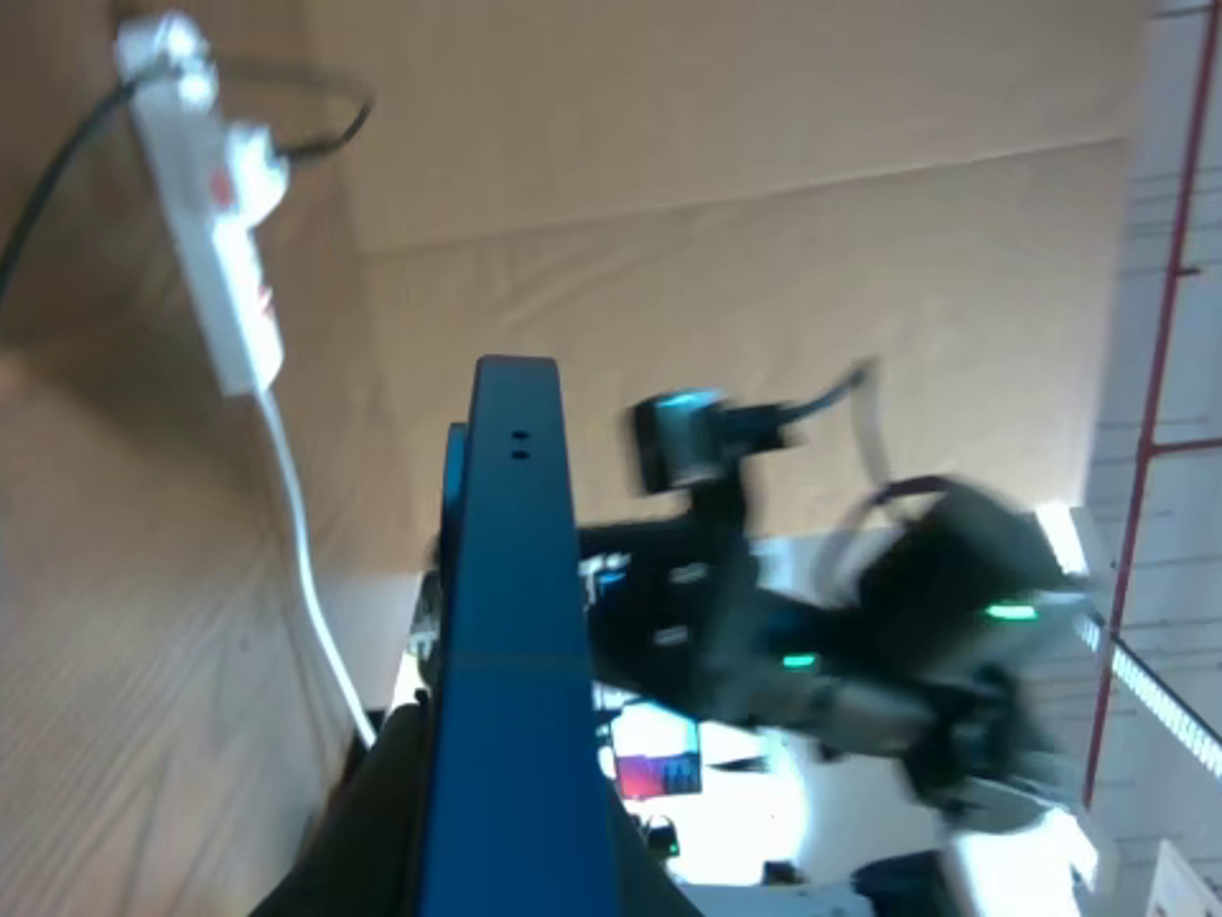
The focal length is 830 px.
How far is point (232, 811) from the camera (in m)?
0.452
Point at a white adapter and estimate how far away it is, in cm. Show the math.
Location: (220, 169)
Opposite edges: (163, 216), (285, 179)
Size in pixels = √((285 - 163)² + (216 - 179)²) = 127 px
True size ≈ 7.2 cm
Distance from the camera = focal length · true size / size in pixels = 830 · 7.2 / 127 = 47.1 cm
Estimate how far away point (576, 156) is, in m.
0.843
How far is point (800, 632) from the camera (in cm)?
32.5
